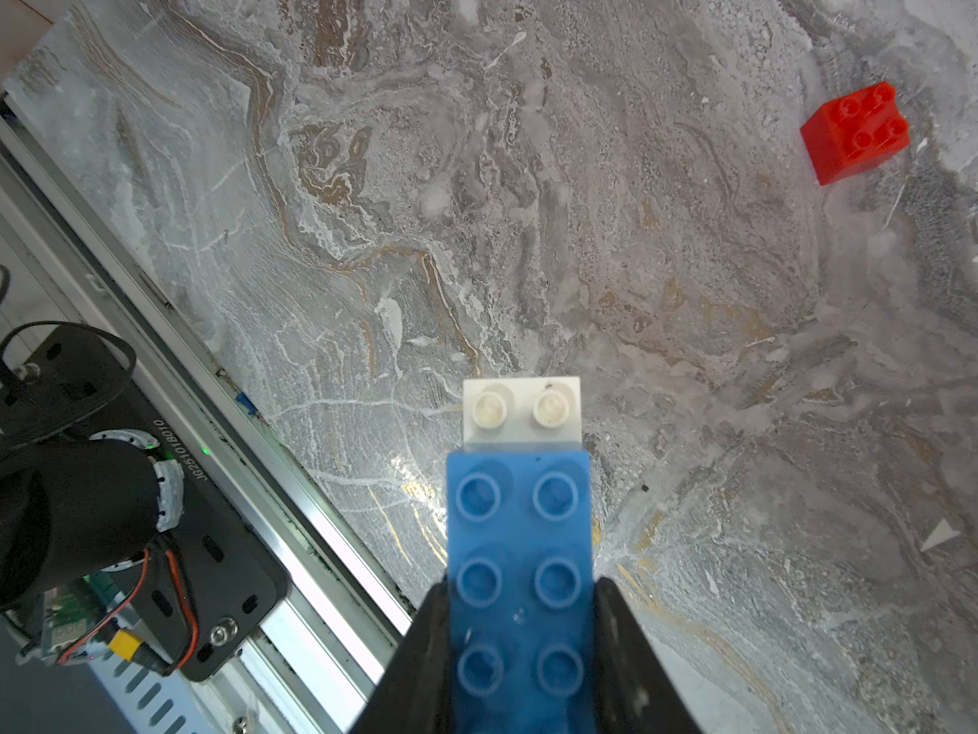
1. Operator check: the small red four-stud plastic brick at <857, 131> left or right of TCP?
Right
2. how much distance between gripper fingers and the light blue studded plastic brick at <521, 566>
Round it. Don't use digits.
Two centimetres
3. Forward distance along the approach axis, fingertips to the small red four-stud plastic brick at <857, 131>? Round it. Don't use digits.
Sixteen centimetres
